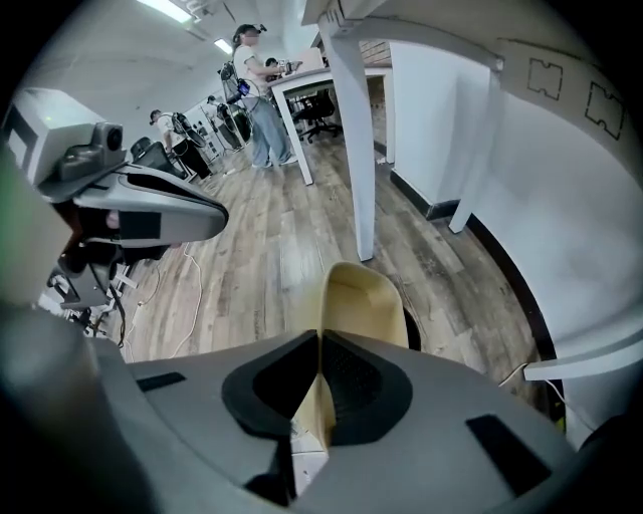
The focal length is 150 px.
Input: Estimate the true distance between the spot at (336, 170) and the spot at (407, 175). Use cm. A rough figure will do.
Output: About 66 centimeters.
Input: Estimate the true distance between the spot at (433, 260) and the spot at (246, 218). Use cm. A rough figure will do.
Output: About 123 centimeters.
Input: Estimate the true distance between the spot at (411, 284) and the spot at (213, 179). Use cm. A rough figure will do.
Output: About 327 centimeters.
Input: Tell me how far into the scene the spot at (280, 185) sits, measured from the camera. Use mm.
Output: Close to 1293 millimeters.
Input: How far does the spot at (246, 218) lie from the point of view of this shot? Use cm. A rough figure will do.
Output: Looks like 110 centimeters.
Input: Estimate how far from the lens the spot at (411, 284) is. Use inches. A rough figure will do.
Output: The depth is 21 inches.
